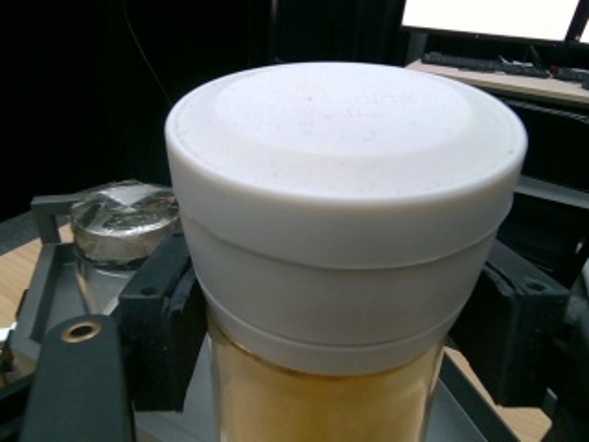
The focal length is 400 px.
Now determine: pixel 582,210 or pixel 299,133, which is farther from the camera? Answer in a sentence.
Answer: I'd go with pixel 582,210.
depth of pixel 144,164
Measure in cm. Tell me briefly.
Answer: Looks like 144.4 cm.
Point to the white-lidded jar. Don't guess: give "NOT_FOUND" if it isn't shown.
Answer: 348,185
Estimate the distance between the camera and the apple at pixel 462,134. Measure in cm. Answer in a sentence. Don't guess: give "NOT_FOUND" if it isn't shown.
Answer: NOT_FOUND
